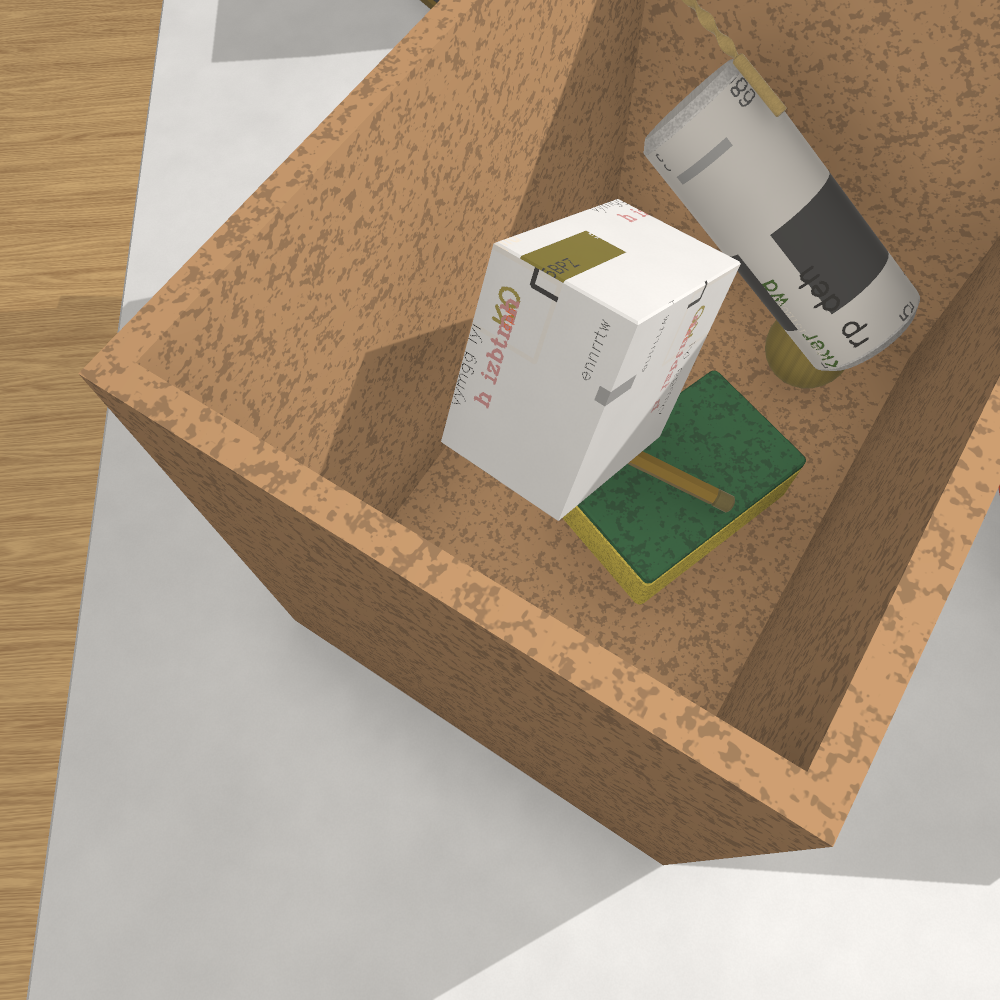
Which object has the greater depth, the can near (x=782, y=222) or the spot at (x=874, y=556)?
the can near (x=782, y=222)
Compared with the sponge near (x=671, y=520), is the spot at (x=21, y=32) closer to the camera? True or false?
false
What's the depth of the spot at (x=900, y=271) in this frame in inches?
approx. 15 inches
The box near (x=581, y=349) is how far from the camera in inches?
approx. 11 inches
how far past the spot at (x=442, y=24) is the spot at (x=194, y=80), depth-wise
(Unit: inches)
approx. 12 inches
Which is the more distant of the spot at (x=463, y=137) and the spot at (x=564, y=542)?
the spot at (x=564, y=542)
